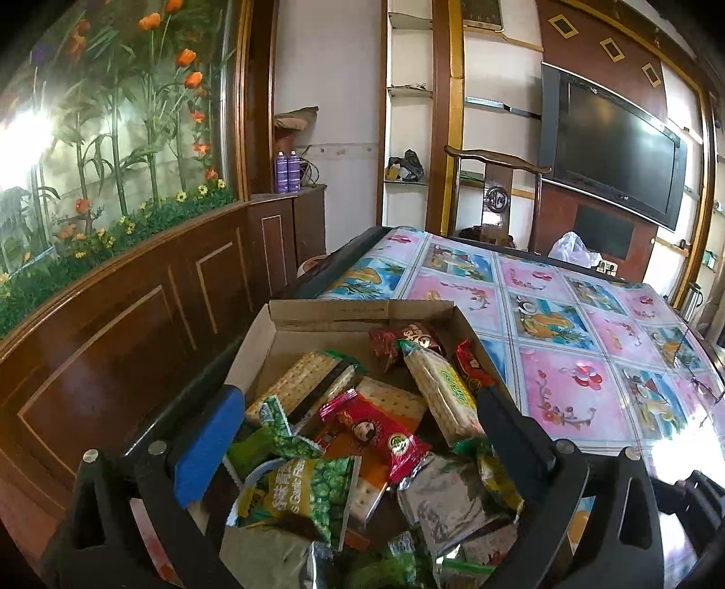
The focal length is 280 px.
Prompt: Guess how far the green pea bag located at (304, 494) is from the lens.
(a) 345 mm
(b) 112 mm
(c) 196 mm
(d) 64 mm
Response: (b)

Prompt: The surface at (278, 254) vs the red packet located at (381, 430): is the first one farther from the camera?
(a) No
(b) Yes
Response: (b)

Prompt: How far do you reckon the long cracker pack located at (442, 389) is from the silvery wrapper located at (449, 503)?
(a) 114 mm
(b) 80 mm
Response: (b)

Prompt: Work out how much farther the long cracker pack located at (442, 389) lies from the camera than the silvery wrapper located at (449, 503) does.
(a) 20 mm
(b) 12 mm
(c) 58 mm
(d) 34 mm
Response: (c)

Prompt: What's the z-distance of the surface at (394, 190) from the camera?
(a) 1452 mm
(b) 2809 mm
Response: (a)

Prompt: Between the surface at (424, 212) and the surface at (559, 428), which is further from where the shot was taken?
(a) the surface at (424, 212)
(b) the surface at (559, 428)
Response: (a)

Prompt: Less than 2000 mm from the camera: is that where the surface at (274, 231) is?
(a) Yes
(b) No
Response: (a)

